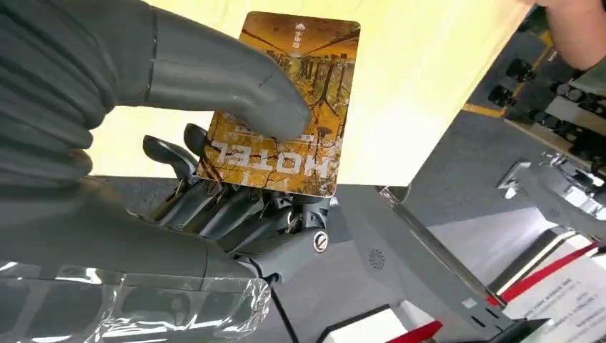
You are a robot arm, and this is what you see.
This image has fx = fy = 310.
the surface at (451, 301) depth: 116 cm.
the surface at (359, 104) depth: 36 cm.
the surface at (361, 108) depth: 37 cm.
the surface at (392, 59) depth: 34 cm.
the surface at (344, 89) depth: 12 cm.
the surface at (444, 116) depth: 45 cm.
